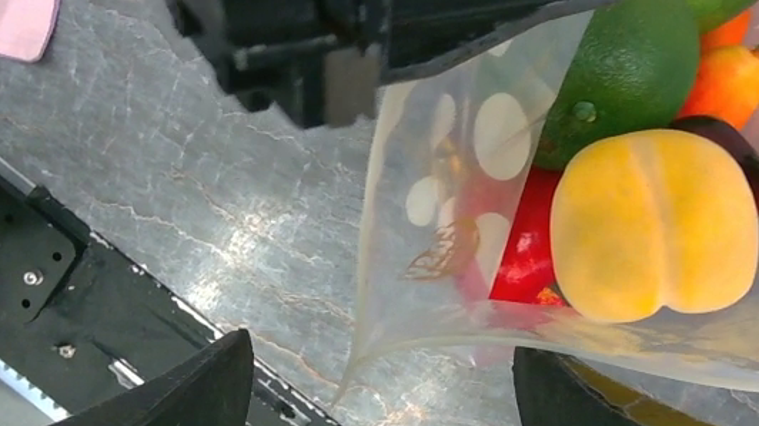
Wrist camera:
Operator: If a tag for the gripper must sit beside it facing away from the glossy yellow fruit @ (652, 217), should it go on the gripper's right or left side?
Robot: left
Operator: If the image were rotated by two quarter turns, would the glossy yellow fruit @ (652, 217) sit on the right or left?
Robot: left
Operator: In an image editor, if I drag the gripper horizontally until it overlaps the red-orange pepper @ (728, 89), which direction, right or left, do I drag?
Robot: right
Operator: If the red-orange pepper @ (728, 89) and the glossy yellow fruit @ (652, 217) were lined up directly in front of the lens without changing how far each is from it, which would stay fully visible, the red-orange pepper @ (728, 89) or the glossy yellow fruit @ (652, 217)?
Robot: the glossy yellow fruit
